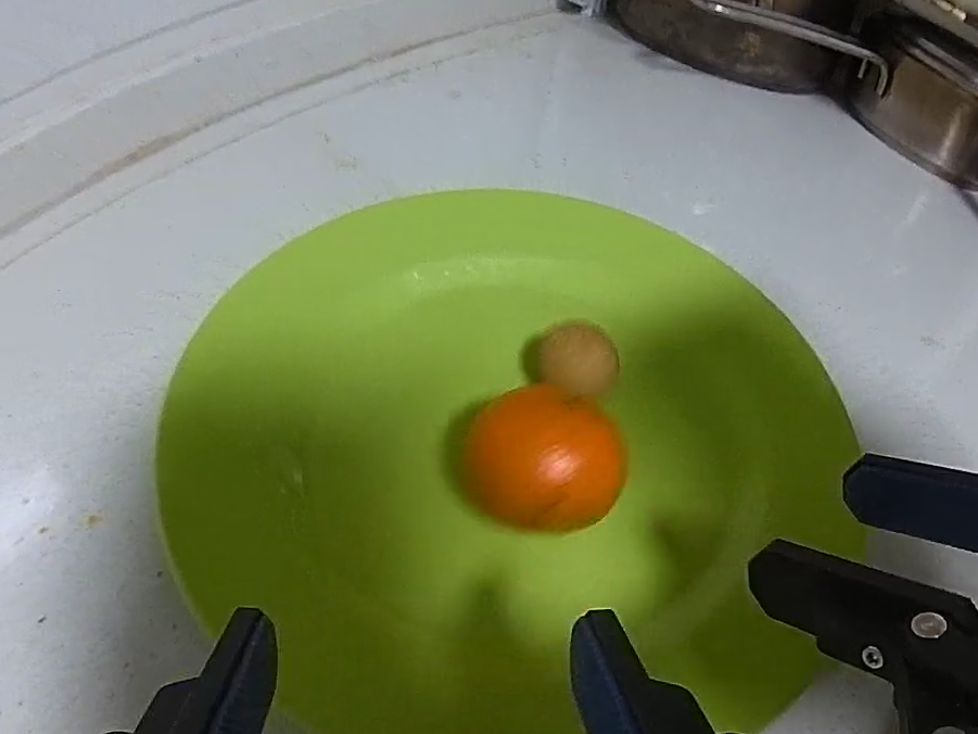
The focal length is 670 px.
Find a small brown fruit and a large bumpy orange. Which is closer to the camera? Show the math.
Small brown fruit: pixel (572, 356), depth ≈ 20.1 cm
Large bumpy orange: pixel (542, 458), depth ≈ 15.9 cm
Comparison: 15.9 < 20.1
Answer: large bumpy orange
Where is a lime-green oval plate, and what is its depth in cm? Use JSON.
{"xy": [325, 390], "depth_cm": 21.1}
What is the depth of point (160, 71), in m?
0.29
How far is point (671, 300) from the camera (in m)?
0.23
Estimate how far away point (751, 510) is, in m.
0.19
